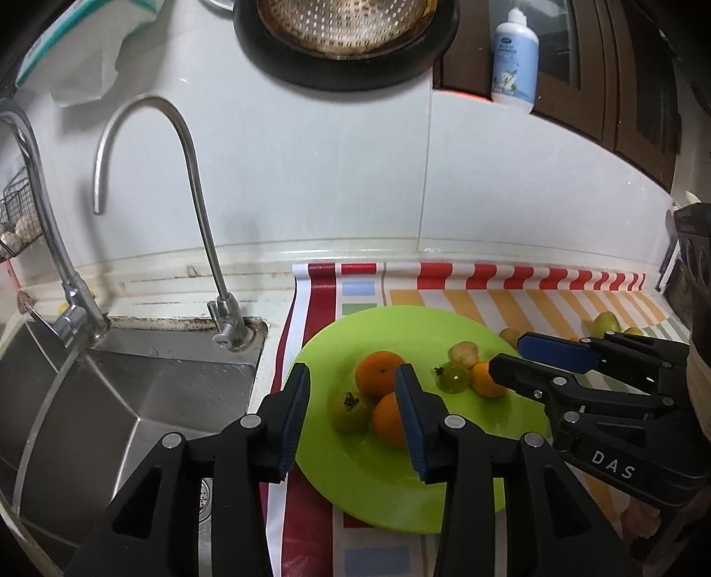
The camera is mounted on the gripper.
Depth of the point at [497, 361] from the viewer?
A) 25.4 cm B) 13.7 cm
B
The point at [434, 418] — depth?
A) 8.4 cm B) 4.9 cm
A
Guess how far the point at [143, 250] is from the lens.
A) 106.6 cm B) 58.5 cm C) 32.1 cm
C
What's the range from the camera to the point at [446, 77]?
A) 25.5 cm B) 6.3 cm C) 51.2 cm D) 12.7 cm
A
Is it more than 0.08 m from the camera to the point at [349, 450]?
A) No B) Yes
B
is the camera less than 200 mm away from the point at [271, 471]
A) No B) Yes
B
